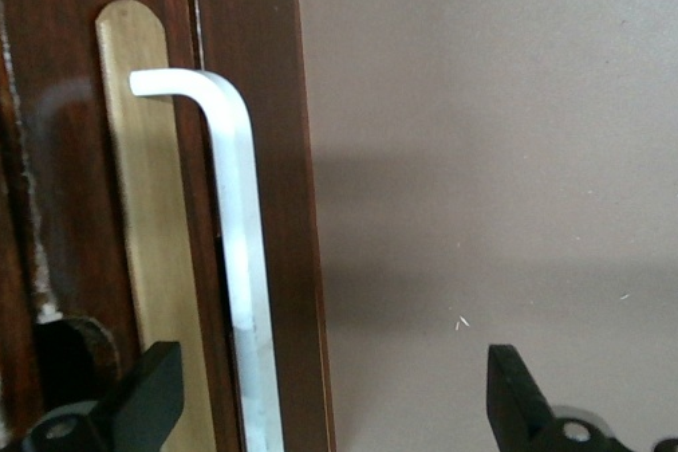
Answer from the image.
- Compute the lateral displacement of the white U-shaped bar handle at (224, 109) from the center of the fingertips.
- From here, 0.030 meters left.
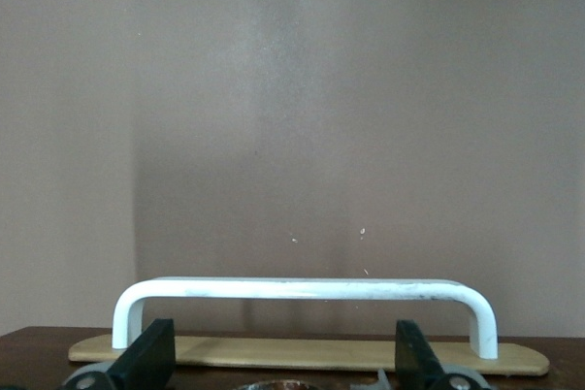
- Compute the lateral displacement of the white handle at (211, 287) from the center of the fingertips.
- From here, 0.033 meters left.
